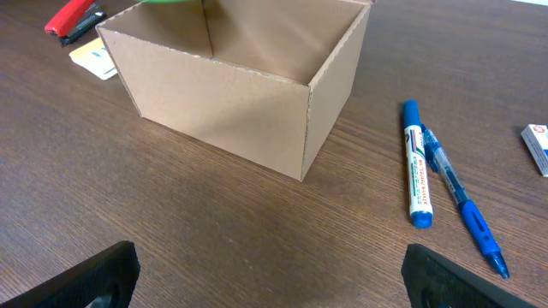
The photo places point (496,222) at a depth of 0.218 m.
From the lens, point (342,91) is about 0.268 m away.
Along the camera's viewing axis, point (545,183) is 0.238 m out.
Point (229,141) lies at roughly 0.266 m from the camera.
